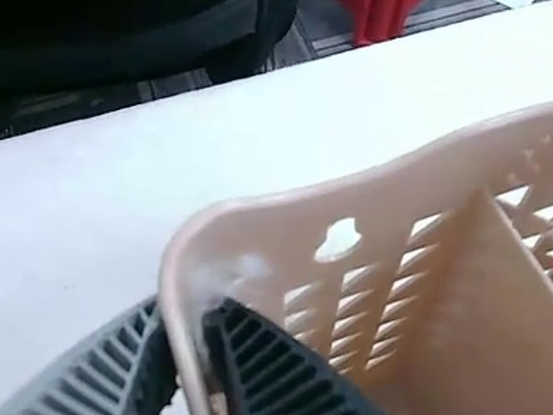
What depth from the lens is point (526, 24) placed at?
1.084 feet

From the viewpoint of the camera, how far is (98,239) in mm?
265

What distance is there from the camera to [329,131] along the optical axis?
0.297 metres

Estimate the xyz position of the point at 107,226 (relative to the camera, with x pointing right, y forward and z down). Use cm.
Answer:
(-7.2, 26.8, 0.8)

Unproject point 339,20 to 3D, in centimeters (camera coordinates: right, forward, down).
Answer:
(11.7, 120.7, -35.0)

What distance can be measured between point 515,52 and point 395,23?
0.866 meters

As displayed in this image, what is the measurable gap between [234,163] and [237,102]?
0.033 m

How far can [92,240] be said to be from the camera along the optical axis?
0.265 m

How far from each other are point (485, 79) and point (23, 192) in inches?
8.72

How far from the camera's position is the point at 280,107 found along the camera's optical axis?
299 millimetres

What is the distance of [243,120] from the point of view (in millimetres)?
295

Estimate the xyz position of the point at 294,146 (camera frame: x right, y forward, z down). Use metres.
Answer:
(0.008, 0.292, -0.028)

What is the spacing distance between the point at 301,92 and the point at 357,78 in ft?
0.093

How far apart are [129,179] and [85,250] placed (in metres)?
0.037

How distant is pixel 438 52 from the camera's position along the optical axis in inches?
12.55

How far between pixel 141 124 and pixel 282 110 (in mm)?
66

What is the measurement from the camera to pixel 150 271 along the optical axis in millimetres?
263

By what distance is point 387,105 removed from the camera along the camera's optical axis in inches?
12.06
